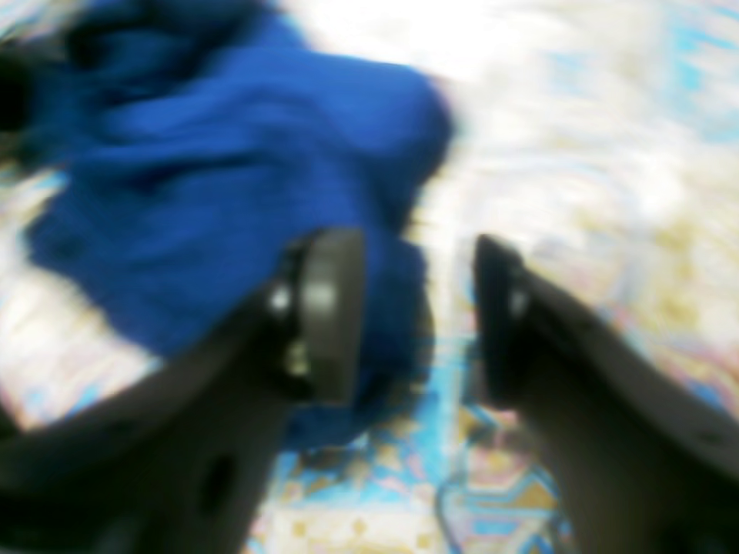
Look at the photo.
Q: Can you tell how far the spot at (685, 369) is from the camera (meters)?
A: 0.182 meters.
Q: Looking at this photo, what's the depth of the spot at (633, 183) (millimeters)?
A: 190 millimeters.
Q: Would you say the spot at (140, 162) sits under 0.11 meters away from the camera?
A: Nope.
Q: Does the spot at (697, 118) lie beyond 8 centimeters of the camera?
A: Yep.
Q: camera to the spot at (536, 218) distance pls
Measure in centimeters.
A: 20.0 centimeters.
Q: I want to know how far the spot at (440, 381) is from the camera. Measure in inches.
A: 8.3 inches.
